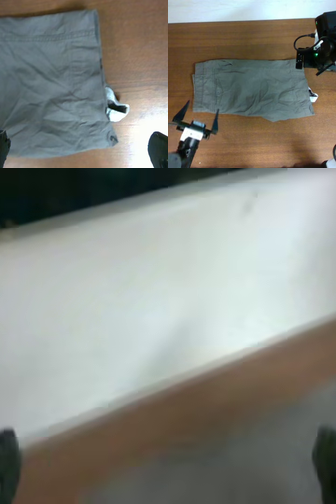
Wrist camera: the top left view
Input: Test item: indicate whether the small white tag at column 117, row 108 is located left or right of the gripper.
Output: Right.
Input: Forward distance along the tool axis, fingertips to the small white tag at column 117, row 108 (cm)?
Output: Roughly 19.3 cm.
